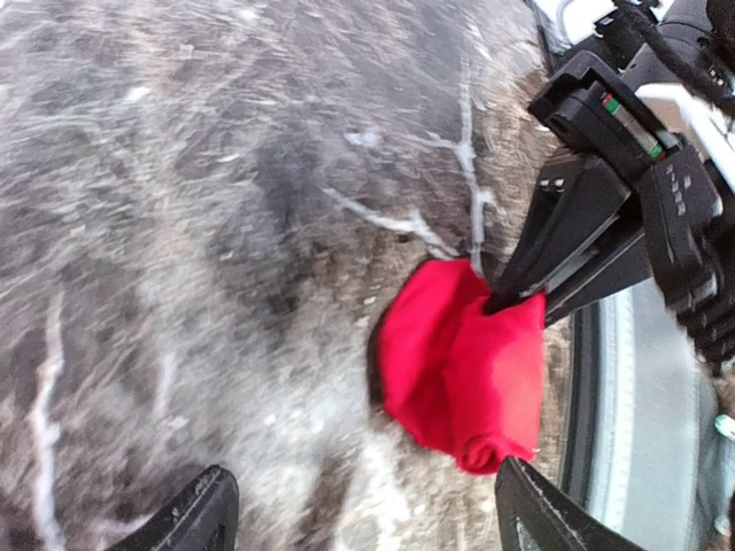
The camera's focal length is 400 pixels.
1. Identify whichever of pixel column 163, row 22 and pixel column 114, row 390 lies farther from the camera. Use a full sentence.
Seen from the camera, of pixel column 163, row 22 and pixel column 114, row 390 the further one is pixel column 163, row 22.
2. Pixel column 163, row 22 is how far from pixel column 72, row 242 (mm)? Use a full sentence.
Taking depth into account, pixel column 72, row 242 and pixel column 163, row 22 are 94 millimetres apart.
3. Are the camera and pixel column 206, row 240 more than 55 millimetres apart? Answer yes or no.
yes
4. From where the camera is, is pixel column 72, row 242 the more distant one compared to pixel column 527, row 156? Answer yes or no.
no
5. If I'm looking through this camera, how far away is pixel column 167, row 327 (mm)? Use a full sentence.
By my estimate, pixel column 167, row 327 is 99 millimetres from the camera.
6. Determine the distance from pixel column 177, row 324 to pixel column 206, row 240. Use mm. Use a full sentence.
The Euclidean distance from pixel column 177, row 324 to pixel column 206, row 240 measures 27 millimetres.
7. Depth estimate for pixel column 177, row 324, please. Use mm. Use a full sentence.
The camera depth at pixel column 177, row 324 is 101 millimetres.
